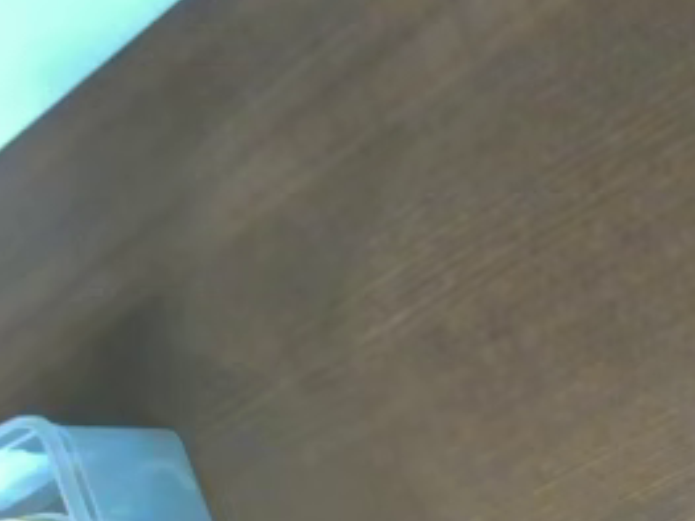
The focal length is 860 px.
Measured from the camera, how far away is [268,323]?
1.617ft

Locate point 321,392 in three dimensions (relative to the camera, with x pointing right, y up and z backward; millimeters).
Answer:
(-12, -71, -469)

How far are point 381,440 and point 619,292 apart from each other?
14.6 centimetres

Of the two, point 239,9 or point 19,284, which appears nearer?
point 239,9

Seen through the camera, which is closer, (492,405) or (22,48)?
(492,405)

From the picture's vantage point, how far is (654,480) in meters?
0.37

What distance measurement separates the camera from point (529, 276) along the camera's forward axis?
1.355 ft

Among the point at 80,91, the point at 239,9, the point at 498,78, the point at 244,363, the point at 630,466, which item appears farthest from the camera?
the point at 80,91

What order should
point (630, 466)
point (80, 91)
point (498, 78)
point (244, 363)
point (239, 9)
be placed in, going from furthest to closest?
1. point (80, 91)
2. point (239, 9)
3. point (244, 363)
4. point (498, 78)
5. point (630, 466)

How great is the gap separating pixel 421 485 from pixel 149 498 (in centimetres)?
14.5

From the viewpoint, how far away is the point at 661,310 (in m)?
0.38

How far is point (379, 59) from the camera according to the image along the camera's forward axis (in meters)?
0.47

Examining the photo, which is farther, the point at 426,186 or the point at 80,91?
the point at 80,91

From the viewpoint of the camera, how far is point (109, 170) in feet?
1.87

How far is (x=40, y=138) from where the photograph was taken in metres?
0.60

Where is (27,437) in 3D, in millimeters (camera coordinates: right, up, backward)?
(-150, -86, -445)

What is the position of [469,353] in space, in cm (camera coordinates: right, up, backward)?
(6.2, -4.6, -42.5)

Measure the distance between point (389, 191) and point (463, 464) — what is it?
0.484 ft

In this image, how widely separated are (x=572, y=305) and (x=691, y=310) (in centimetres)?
5.7

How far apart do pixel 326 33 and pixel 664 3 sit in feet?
0.62

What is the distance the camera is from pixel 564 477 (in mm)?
391

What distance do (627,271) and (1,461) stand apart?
328mm

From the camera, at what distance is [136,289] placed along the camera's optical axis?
0.55 m
